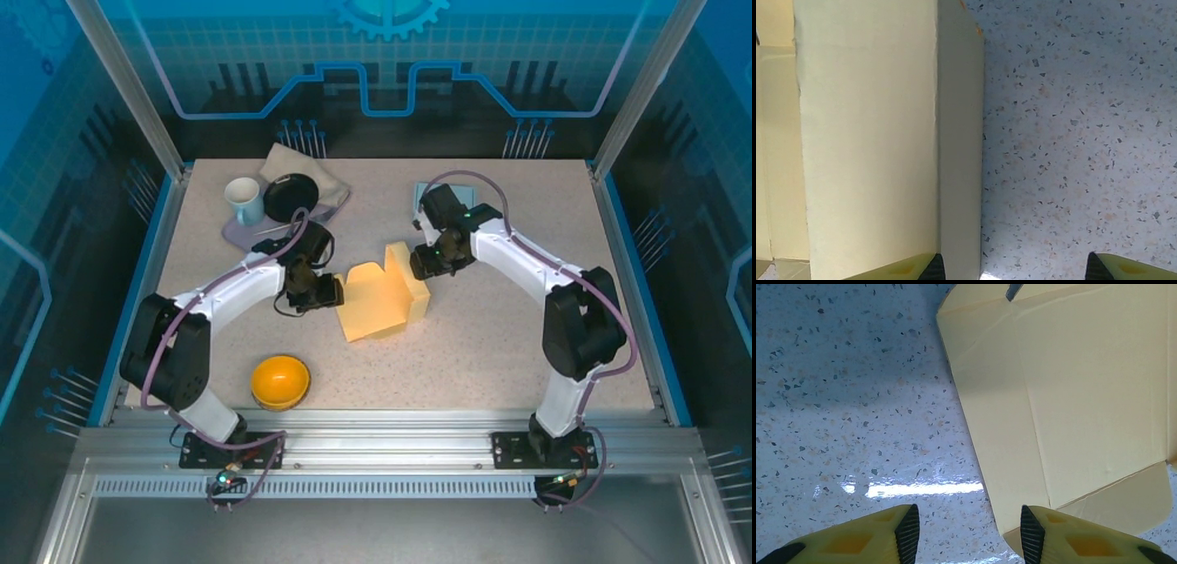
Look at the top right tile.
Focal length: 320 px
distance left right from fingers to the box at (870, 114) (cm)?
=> 4.1 centimeters left
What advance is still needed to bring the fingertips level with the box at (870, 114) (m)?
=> 0.017 meters
